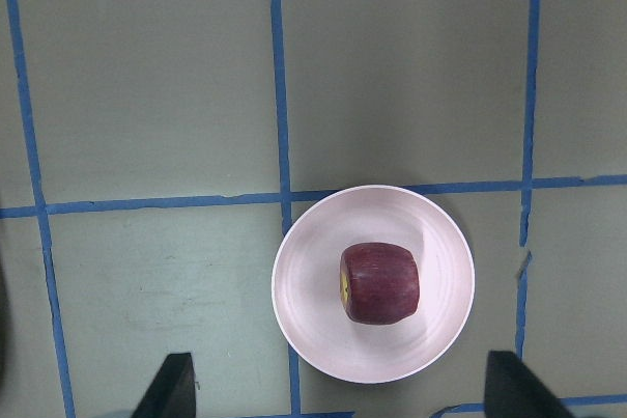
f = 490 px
[request] Which side of the apple do I put my fingers on to slide it closer to the gripper, right or left, in the camera view?
[reply] Right.
[request] If you push the apple sideways from its right side, as seen from the camera, does it move away from the gripper or toward the gripper?
[reply] Toward the gripper.
